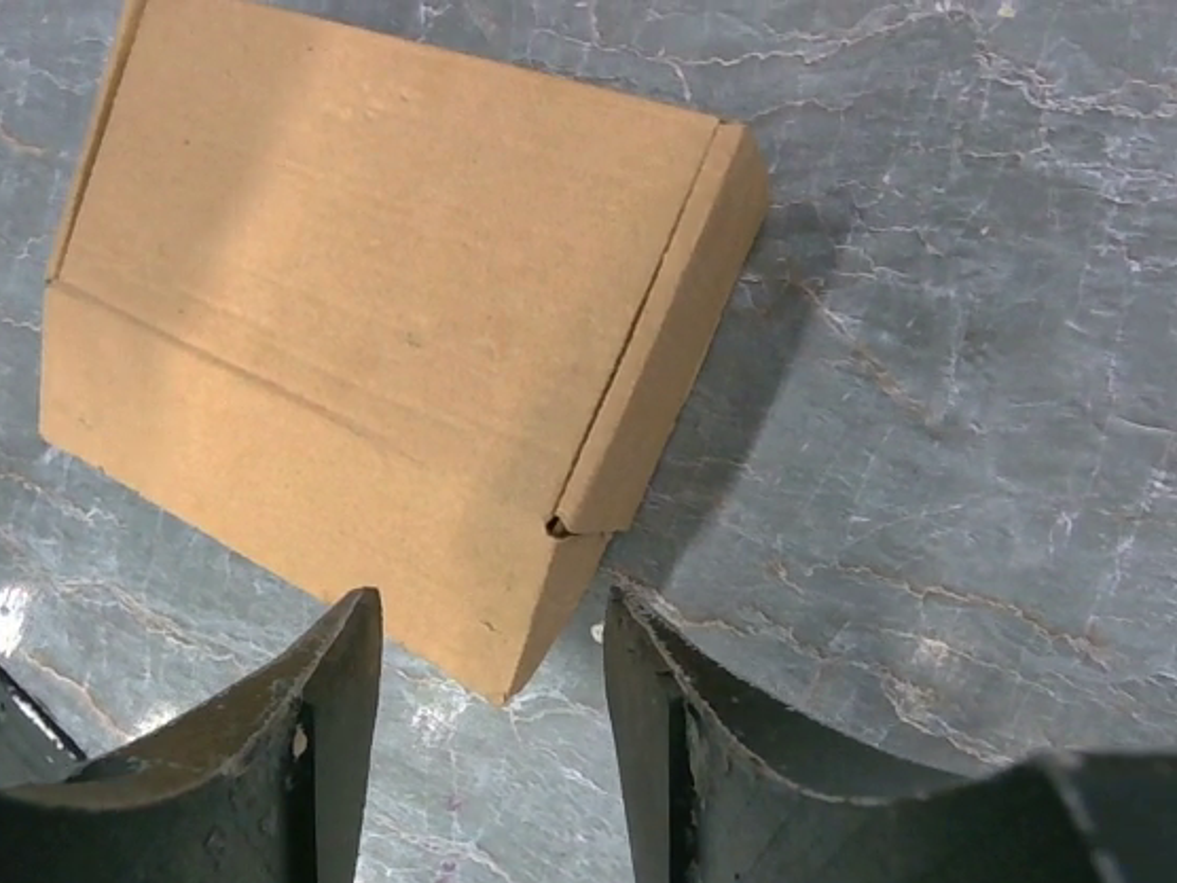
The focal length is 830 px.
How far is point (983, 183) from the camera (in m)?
0.193
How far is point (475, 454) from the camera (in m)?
0.186
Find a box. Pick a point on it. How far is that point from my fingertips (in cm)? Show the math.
Where the fingertips would meet: pixel (489, 611), depth ≈ 14.9 cm
Box: pixel (386, 295), depth ≈ 19.6 cm
Ahead = object depth - fingertip depth = 19.6 - 14.9 = 4.7 cm
Right of the fingertips ≈ -2.5 cm
Down from the fingertips ≈ -6.9 cm
Distance = √(ahead² + right² + down²) = √(4.7² + (-2.5)² + (-6.9)²) = 8.7 cm
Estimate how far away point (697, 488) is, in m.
0.217
